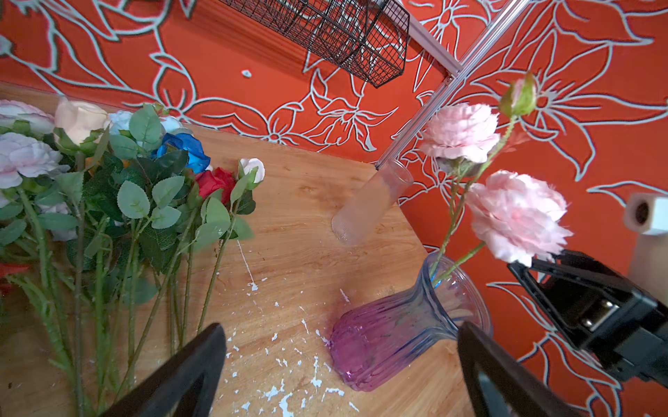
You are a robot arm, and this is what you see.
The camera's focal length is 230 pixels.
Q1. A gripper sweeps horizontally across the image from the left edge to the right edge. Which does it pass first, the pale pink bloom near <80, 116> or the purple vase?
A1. the pale pink bloom

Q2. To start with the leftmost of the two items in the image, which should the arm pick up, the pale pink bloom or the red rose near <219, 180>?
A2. the pale pink bloom

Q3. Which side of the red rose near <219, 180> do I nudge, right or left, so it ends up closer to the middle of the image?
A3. left

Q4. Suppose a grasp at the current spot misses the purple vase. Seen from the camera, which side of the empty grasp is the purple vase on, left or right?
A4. right

